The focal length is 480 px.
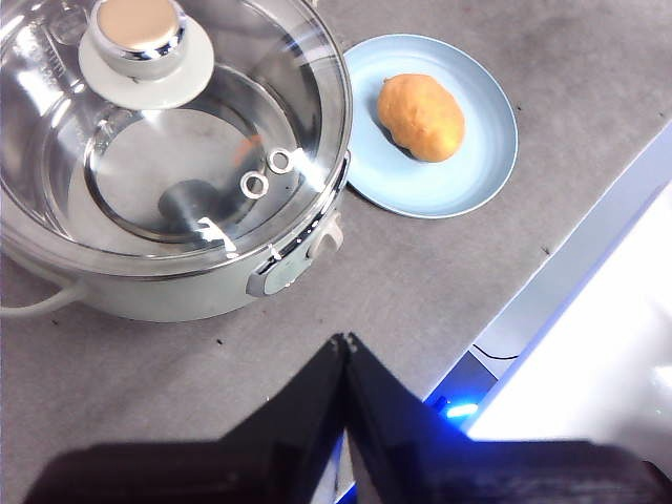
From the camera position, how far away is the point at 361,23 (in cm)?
51.1

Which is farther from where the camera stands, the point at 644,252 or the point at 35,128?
the point at 644,252

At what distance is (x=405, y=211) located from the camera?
1.440 feet

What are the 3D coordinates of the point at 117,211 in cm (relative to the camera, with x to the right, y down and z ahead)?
(-16.8, -3.0, 35.4)

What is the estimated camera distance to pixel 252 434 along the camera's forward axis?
8.0 centimetres

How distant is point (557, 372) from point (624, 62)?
380mm

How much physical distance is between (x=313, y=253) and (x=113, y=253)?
12.7 cm

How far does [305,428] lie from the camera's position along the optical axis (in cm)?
8.2

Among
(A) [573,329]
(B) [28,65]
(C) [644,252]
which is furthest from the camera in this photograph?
(C) [644,252]

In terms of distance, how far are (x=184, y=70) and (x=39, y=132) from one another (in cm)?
13.1

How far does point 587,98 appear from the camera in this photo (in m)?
0.53

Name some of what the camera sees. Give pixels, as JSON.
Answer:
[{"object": "small blue light", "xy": [459, 411]}]

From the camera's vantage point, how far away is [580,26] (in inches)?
22.17

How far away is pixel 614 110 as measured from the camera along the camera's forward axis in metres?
0.53

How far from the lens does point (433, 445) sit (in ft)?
0.19

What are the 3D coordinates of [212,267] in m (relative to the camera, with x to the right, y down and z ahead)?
(-0.075, 0.008, 0.272)

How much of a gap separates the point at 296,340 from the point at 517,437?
0.657 feet

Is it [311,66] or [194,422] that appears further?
[194,422]
